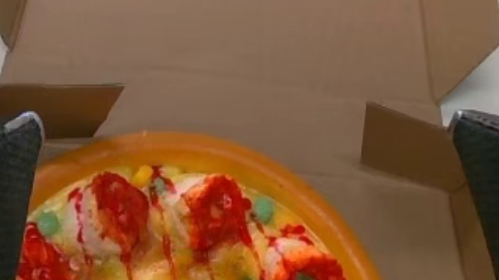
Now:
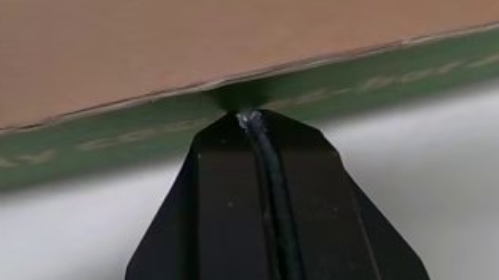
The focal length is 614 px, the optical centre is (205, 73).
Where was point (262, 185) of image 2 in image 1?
on the gripper
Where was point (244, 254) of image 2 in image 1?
on the gripper
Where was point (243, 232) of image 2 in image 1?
on the gripper
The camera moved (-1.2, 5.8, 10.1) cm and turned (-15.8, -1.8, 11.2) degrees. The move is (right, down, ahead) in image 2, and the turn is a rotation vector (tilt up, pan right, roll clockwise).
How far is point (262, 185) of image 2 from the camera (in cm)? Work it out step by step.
Match in image 1: it moves with the camera, so can't triangulate
Estimated depth ≈ 7.5 cm
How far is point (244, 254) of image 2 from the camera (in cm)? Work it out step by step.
Match in image 1: it moves with the camera, so can't triangulate
Estimated depth ≈ 6.3 cm
